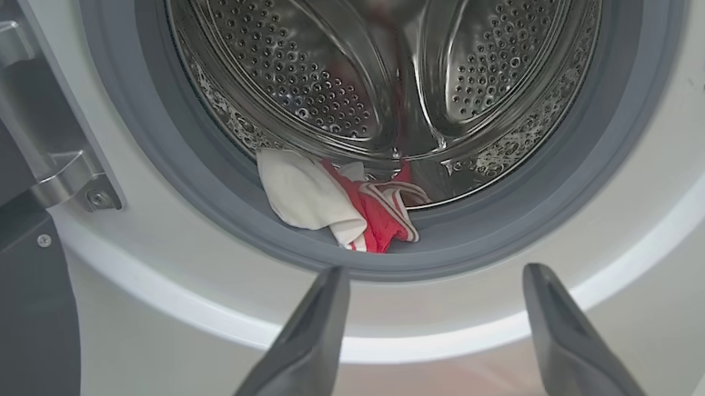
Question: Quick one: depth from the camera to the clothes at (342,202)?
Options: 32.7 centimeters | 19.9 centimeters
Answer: 32.7 centimeters

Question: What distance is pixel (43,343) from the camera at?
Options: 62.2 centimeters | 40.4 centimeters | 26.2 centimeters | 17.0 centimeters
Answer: 26.2 centimeters

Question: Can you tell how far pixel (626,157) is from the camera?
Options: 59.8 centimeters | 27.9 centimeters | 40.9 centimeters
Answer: 27.9 centimeters

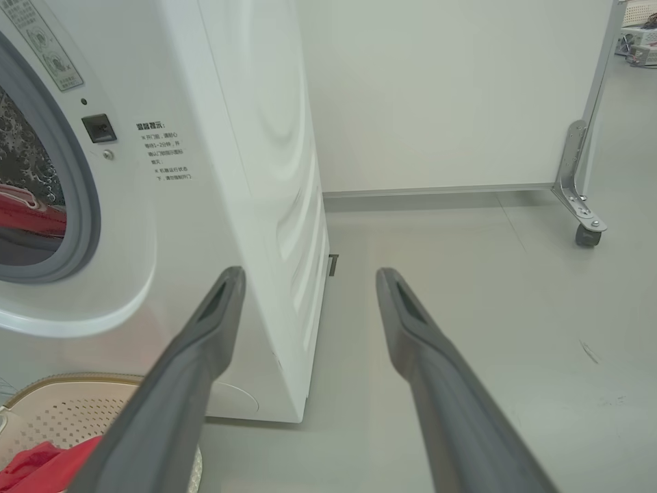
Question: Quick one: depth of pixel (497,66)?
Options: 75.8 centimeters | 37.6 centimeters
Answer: 75.8 centimeters

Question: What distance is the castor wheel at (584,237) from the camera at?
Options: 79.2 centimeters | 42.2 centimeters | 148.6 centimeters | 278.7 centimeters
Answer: 79.2 centimeters

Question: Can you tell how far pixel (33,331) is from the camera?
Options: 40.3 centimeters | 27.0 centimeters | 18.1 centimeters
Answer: 40.3 centimeters

